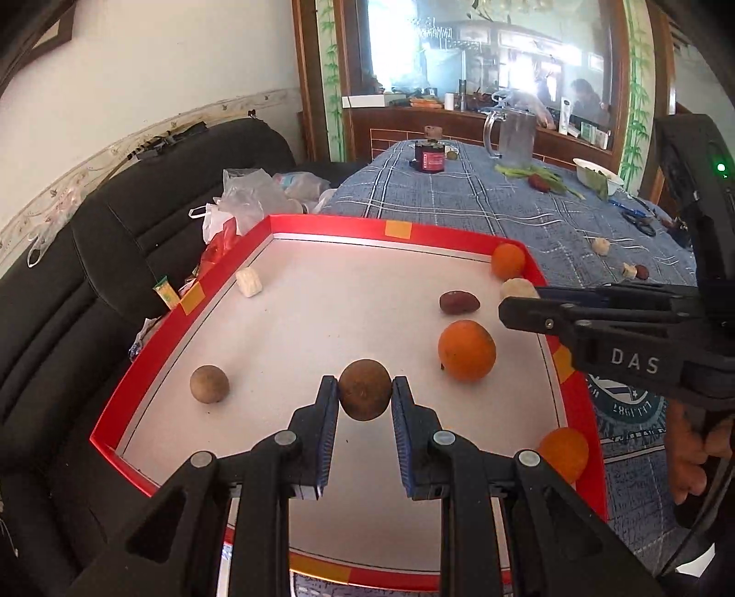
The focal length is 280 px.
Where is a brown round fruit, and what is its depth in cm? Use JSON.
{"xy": [366, 386], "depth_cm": 11.1}
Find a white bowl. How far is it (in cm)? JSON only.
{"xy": [585, 168], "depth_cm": 44.3}
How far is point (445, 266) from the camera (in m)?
0.245
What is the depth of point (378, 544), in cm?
9.2
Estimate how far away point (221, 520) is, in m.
0.050
